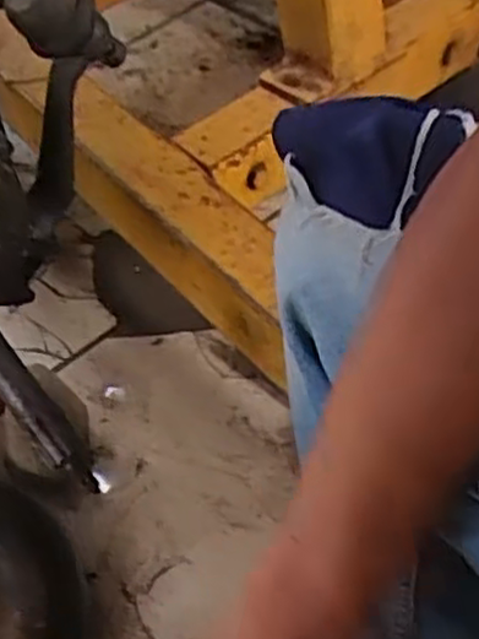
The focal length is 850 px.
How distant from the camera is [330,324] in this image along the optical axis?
437 mm

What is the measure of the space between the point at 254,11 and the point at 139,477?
0.804 m

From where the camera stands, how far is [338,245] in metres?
0.432

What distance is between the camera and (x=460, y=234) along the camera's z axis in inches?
13.78

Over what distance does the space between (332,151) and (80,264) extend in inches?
23.73

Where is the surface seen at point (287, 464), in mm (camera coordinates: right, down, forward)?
(46, 139, 807)

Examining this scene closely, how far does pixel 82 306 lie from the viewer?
932mm

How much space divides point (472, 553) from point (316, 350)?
12.6 cm

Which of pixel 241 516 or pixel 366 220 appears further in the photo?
pixel 241 516

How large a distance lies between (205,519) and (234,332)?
16.9cm

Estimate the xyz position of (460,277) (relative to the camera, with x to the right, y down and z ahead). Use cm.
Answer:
(8.5, -1.4, 34.8)

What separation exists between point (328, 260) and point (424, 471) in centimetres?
12.8

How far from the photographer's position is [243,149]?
0.845 metres

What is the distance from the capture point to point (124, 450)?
0.804 meters

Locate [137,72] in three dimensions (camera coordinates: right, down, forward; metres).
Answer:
(-0.140, -0.322, 1.213)

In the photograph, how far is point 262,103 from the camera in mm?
876

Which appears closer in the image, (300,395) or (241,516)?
(300,395)

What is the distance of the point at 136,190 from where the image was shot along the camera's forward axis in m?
0.800

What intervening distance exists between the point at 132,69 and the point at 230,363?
528mm

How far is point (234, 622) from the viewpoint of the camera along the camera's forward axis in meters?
0.680
